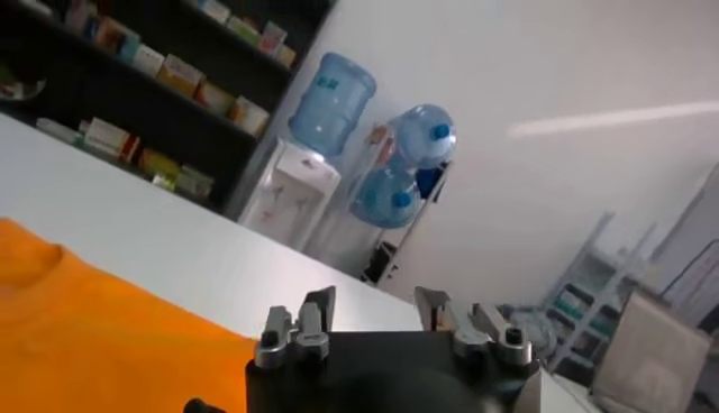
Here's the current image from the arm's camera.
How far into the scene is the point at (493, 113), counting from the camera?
2.02 meters
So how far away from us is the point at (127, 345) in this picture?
0.25 meters
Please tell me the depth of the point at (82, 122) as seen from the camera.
1.49 meters
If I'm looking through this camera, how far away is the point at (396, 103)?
1.89 meters
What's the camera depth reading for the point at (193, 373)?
0.26 meters
